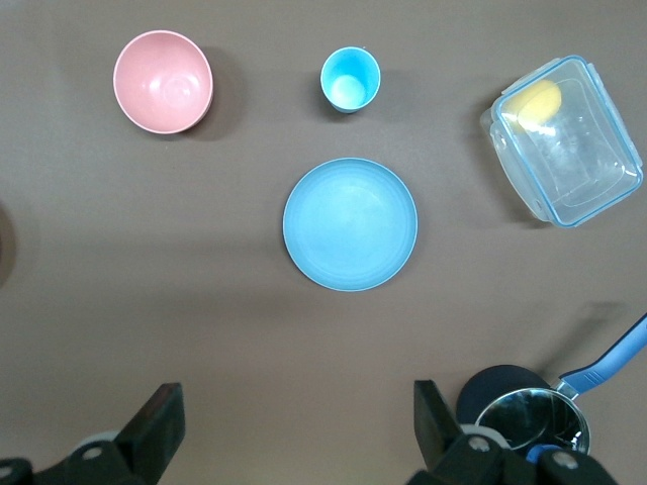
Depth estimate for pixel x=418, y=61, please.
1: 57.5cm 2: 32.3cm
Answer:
1
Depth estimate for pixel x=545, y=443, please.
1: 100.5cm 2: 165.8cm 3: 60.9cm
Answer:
3
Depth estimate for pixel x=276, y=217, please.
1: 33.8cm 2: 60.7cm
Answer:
2
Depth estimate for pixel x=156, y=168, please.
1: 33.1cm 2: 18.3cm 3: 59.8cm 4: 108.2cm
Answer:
3
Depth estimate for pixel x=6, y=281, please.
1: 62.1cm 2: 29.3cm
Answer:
1
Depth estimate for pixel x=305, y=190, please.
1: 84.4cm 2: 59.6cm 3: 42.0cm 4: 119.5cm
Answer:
2
